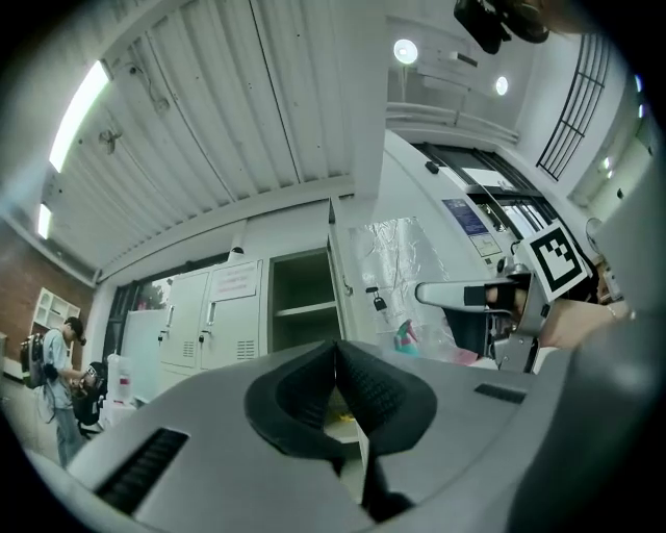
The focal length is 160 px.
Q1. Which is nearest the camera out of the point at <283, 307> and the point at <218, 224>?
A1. The point at <283, 307>.

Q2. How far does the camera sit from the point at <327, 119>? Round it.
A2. About 107 cm.

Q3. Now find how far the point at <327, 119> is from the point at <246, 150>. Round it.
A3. About 77 cm.

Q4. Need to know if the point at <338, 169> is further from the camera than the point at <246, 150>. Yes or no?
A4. Yes.

